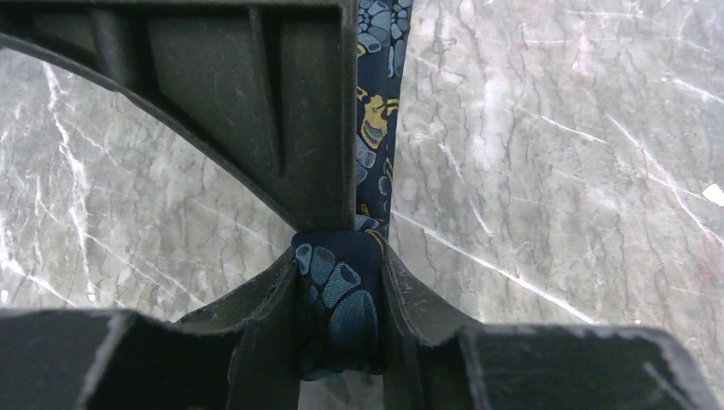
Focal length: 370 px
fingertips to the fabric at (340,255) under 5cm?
yes

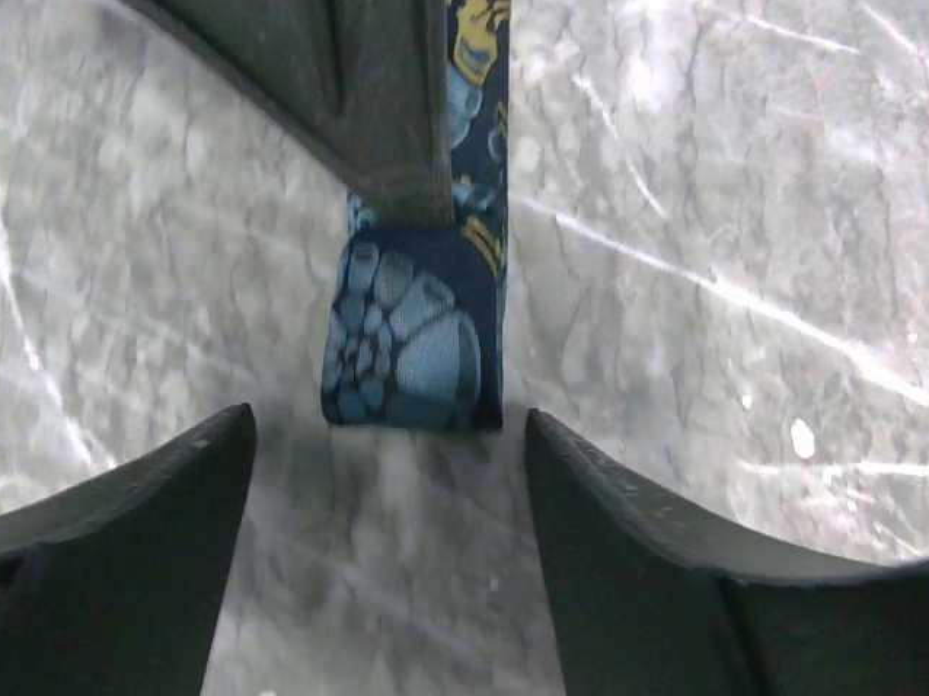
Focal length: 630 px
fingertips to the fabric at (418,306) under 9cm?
yes

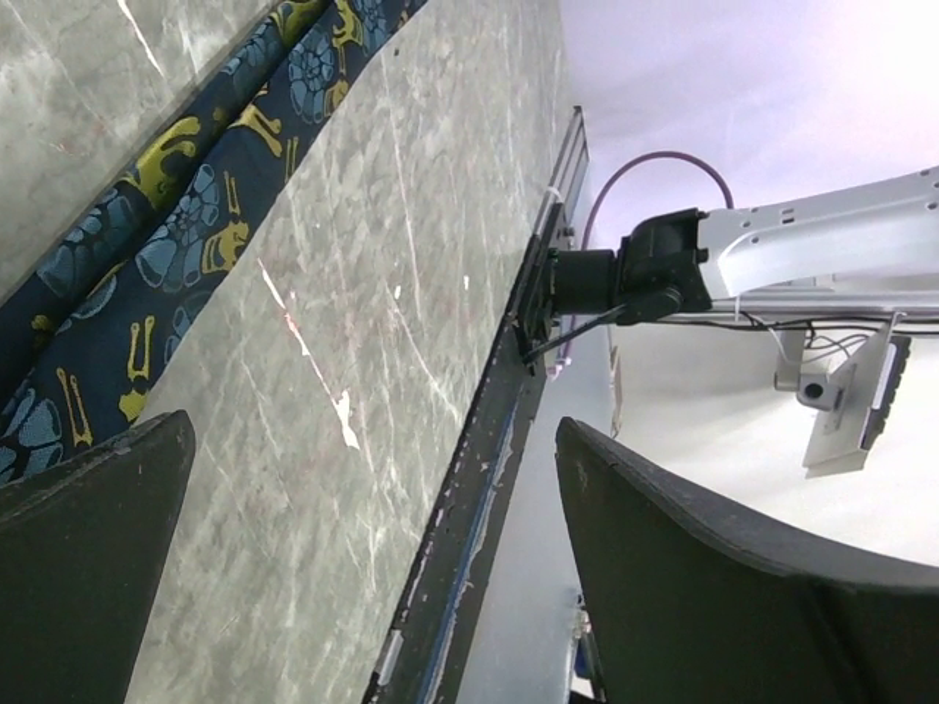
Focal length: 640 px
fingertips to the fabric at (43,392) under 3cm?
no

